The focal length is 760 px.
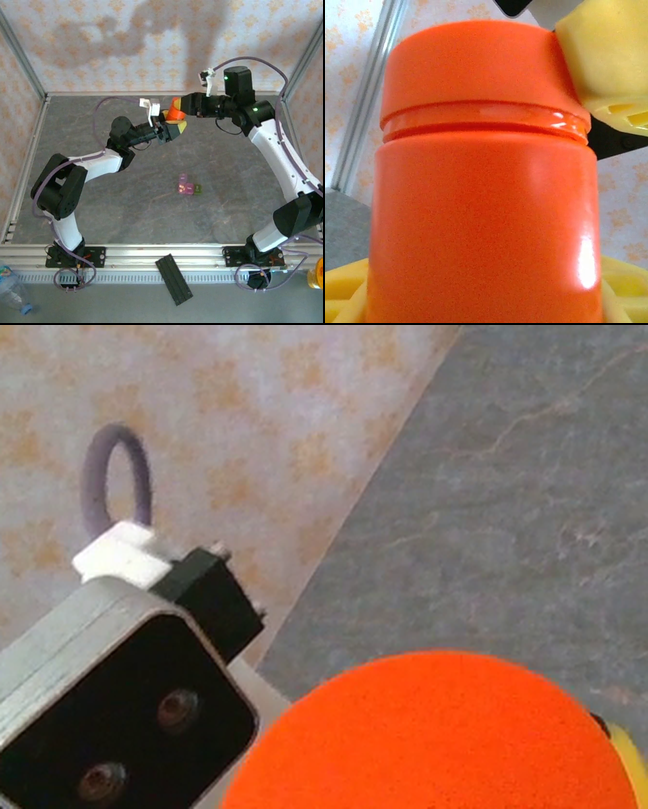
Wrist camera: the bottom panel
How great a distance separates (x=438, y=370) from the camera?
78.3 centimetres

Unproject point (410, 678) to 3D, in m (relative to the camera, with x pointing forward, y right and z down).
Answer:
(0.093, 0.011, 0.014)

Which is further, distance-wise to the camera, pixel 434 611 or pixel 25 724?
pixel 434 611

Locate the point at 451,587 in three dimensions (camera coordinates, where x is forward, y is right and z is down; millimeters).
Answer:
(618, 106, 18)

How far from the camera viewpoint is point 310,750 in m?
0.090

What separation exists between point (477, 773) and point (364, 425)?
783 millimetres

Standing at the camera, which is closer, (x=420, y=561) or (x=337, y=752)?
(x=337, y=752)

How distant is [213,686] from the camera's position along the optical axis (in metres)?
0.148

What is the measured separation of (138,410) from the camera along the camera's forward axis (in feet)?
2.389

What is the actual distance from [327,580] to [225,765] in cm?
59.9

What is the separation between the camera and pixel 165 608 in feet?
0.453

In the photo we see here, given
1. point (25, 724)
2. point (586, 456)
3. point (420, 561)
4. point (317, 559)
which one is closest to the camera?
point (25, 724)

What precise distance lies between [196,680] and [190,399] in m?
0.637

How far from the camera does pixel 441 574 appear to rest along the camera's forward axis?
0.634 metres

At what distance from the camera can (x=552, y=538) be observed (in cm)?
56.0

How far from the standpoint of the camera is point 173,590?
0.157 m

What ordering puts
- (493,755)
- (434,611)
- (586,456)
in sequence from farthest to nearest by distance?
(434,611), (586,456), (493,755)

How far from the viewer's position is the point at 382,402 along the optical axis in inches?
33.33

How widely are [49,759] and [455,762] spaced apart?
0.249 ft

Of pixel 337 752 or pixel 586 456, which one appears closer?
pixel 337 752

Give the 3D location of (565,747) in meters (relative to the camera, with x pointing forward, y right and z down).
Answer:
(0.083, 0.027, 0.021)

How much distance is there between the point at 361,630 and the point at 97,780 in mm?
548

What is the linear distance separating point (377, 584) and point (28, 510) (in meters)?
0.312
